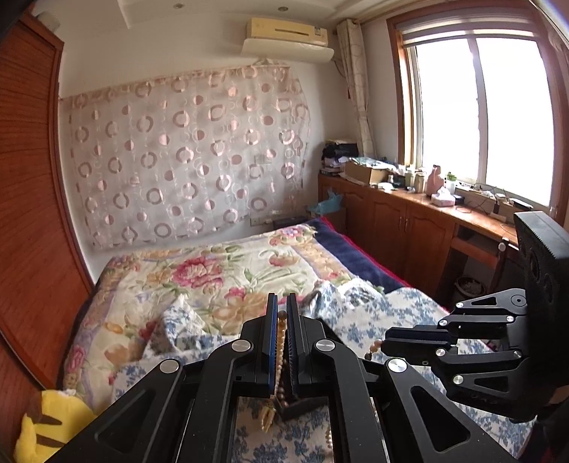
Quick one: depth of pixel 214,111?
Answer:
175 centimetres
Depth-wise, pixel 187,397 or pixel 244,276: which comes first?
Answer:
Pixel 187,397
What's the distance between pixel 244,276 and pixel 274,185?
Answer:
127 centimetres
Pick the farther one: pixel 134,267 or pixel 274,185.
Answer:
Pixel 274,185
